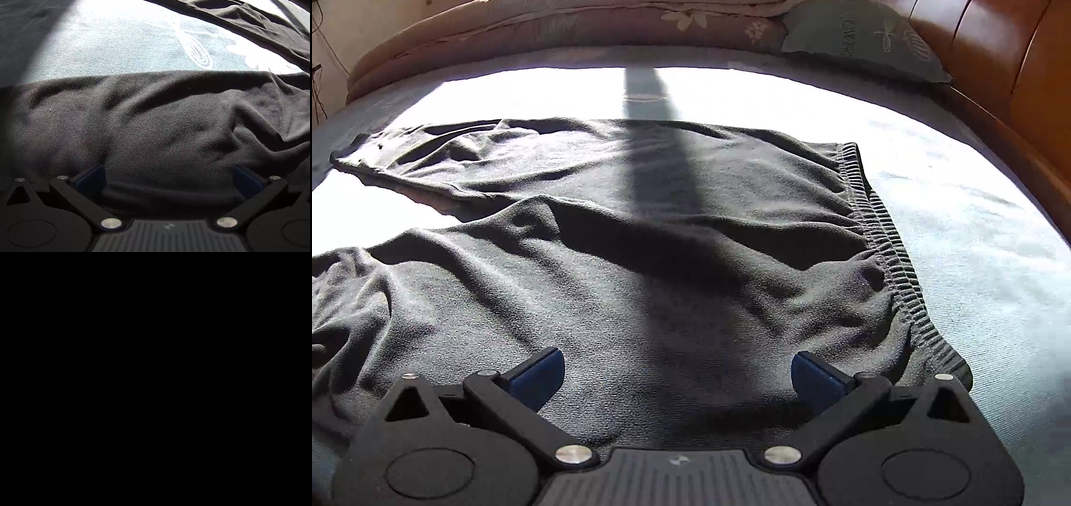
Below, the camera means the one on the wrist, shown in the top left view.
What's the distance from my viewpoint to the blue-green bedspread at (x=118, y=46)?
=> approx. 224 mm
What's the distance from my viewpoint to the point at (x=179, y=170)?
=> approx. 161 mm
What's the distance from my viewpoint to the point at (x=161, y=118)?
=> approx. 180 mm
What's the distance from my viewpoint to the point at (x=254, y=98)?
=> approx. 208 mm
